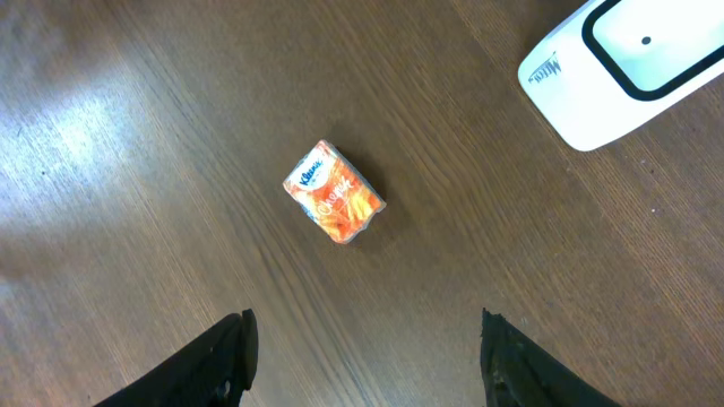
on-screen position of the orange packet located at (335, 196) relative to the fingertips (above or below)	Above
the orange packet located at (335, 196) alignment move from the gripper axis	Left: 2.1 cm, down: 4.9 cm
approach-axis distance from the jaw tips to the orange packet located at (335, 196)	20.5 cm
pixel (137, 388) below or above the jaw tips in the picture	Below
